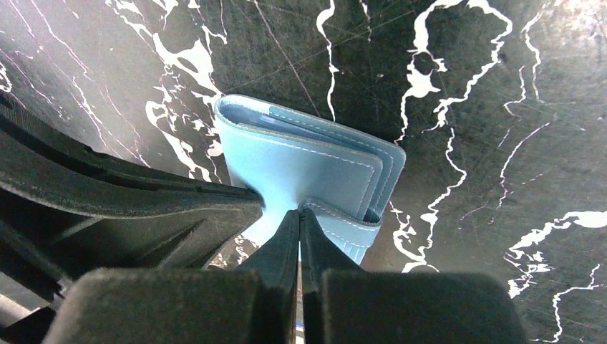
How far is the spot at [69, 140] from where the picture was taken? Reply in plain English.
The z-distance from the camera to the spot at [69, 140] is 11 centimeters.
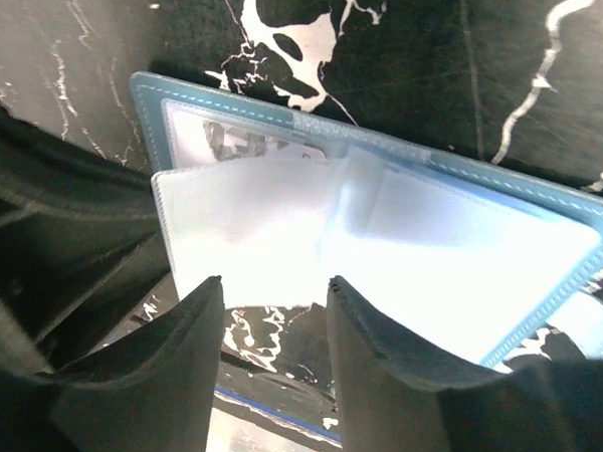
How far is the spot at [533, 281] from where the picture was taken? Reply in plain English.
The z-distance from the camera to the spot at [533, 281] is 14 centimeters.
